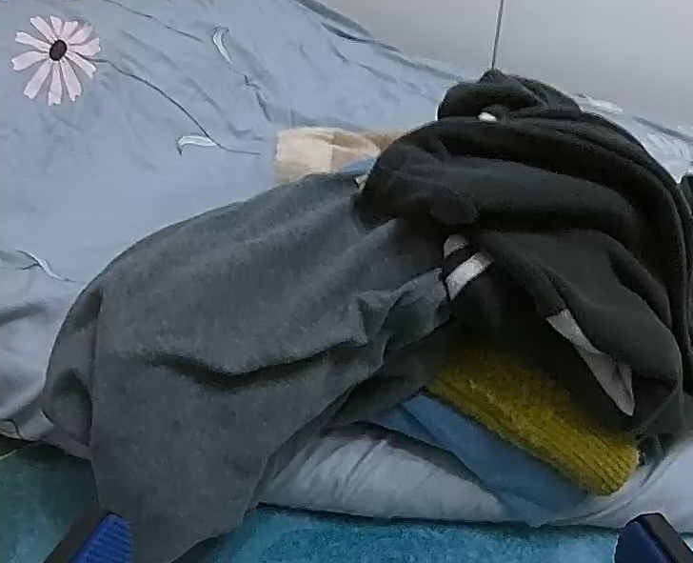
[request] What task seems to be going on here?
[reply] The gripper seems to be about to sort or tidy a pile of clothes on a bed.
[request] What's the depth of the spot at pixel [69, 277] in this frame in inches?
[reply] 17.3 inches.
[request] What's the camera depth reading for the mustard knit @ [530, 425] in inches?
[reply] 13.0 inches.
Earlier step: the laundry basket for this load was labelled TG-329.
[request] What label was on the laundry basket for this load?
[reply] The laundry basket was labelled TG-329.
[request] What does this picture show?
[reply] A heap of crumpled clothes, including grey, black and mustard items, lies on a bed with a pale blue flowered cover, with blue gripper tips at the bottom corners.
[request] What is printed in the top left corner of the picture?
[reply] A pale pink flower
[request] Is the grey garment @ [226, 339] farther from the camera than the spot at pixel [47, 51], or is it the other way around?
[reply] The spot at pixel [47, 51].
